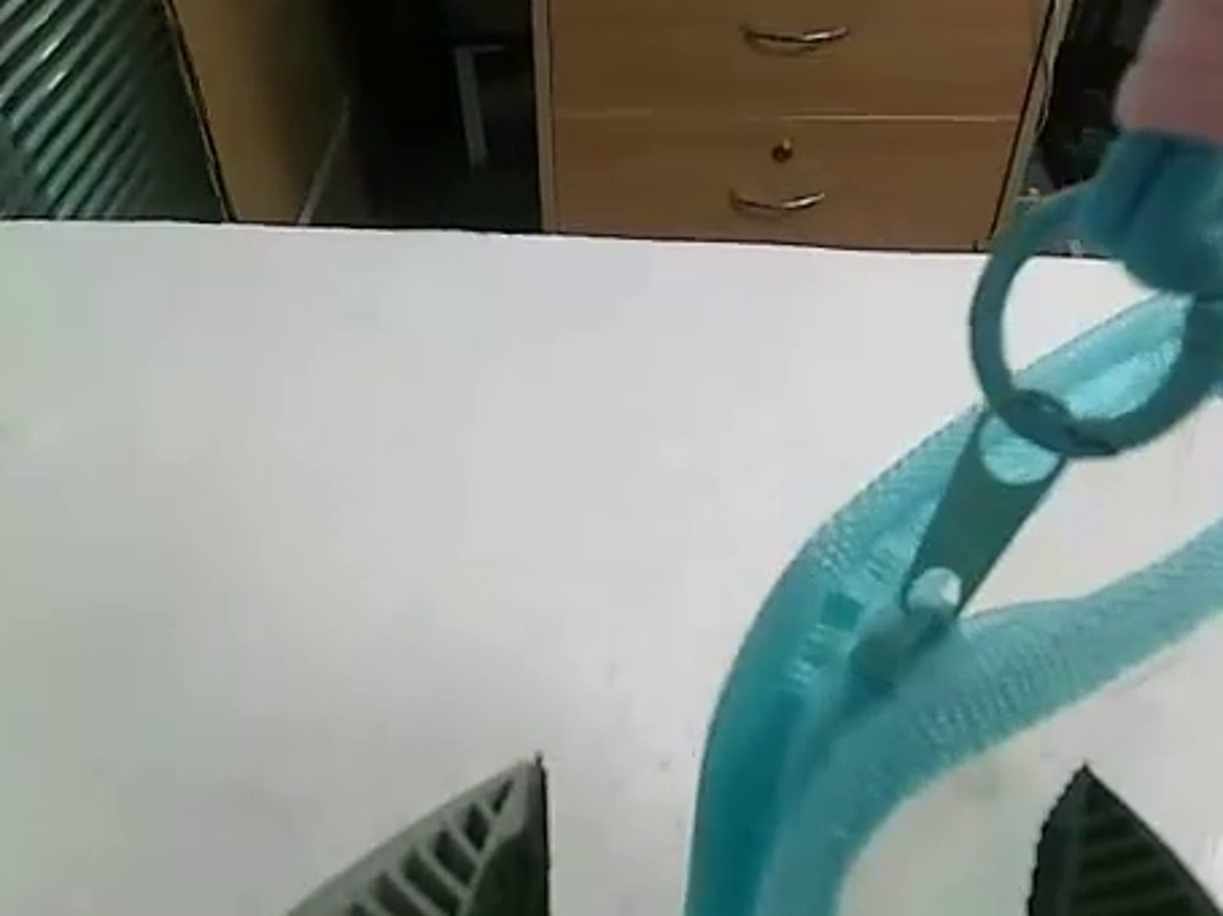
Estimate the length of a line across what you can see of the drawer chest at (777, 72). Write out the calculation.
True size ~ 53.8 cm
Endpoints: (540, 72), (1043, 72)
Size in pixels = 1043 - 540 = 503 px
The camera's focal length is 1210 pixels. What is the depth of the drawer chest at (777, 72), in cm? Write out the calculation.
Depth = focal length * true size / size in pixels = 1210 * 53.8 / 503 = 129.4 cm
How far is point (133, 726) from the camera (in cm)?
37.4
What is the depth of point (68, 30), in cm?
101.1
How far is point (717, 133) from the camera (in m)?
1.336
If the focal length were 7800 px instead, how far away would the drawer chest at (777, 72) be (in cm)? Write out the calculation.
Depth = focal length * true size / size in pixels = 7800 * 53.8 / 503 = 834.3 cm
